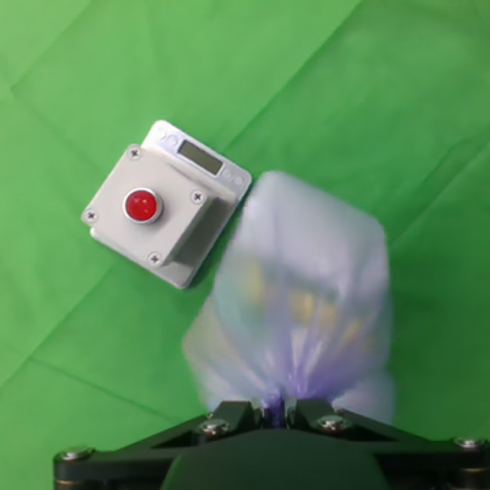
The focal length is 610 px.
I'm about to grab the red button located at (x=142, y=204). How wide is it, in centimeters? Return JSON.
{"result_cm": 2.7}
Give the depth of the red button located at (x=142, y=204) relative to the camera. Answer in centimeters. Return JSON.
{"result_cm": 47.0}
